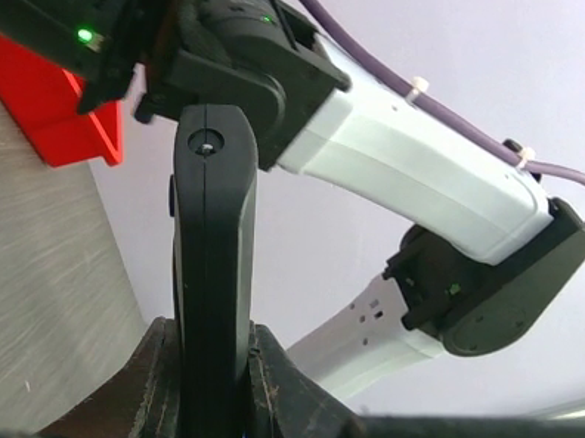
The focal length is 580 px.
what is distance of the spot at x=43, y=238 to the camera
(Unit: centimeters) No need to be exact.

About 54 centimeters.

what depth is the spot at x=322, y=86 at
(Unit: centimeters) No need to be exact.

It's roughly 26 centimeters from the lens.

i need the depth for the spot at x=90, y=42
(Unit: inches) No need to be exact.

Roughly 9 inches from the viewpoint.

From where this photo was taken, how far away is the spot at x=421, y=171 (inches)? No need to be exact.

Depth: 13 inches.

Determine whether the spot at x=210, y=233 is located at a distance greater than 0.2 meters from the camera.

No.

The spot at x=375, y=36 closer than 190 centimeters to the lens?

Yes.

